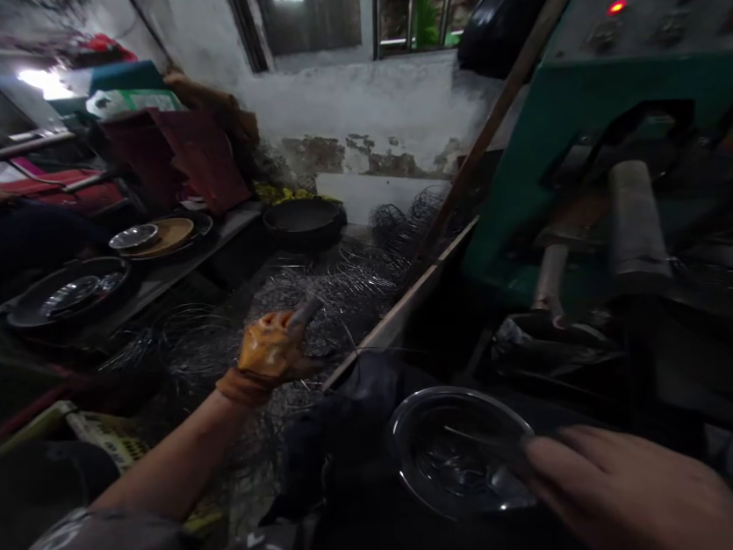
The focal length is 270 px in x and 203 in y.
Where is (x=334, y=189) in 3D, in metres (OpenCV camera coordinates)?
(-0.200, -0.679, 1.630)

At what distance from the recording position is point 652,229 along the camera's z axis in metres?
0.308

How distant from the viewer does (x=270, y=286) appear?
130.6 cm

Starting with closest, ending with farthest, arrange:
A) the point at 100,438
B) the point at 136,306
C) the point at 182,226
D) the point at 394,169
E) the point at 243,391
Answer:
the point at 243,391 → the point at 100,438 → the point at 136,306 → the point at 182,226 → the point at 394,169

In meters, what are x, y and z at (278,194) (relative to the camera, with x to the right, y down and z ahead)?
(-0.532, -0.640, 1.592)

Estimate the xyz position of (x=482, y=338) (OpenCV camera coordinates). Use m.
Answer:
(0.394, 0.291, 0.985)

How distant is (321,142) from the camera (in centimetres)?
137.2

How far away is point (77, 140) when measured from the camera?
3.734 feet

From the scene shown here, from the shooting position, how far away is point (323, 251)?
1321 millimetres

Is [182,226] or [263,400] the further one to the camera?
[182,226]

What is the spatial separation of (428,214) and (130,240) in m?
1.233

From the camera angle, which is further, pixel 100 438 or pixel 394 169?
pixel 394 169

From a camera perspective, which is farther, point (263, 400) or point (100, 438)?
point (100, 438)

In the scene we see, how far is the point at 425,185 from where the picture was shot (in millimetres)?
1390

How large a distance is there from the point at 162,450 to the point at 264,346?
0.168 m

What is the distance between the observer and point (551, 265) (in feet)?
1.882

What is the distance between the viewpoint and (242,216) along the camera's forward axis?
128.6 cm

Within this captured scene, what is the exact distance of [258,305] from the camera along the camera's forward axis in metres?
1.318

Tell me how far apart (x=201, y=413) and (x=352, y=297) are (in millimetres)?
768

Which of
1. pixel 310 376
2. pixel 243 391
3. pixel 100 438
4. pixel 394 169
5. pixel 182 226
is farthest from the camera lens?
pixel 394 169

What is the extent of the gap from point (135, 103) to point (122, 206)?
3.672ft

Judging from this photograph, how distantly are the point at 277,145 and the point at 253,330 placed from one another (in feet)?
5.114

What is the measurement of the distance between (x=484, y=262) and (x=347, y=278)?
491mm
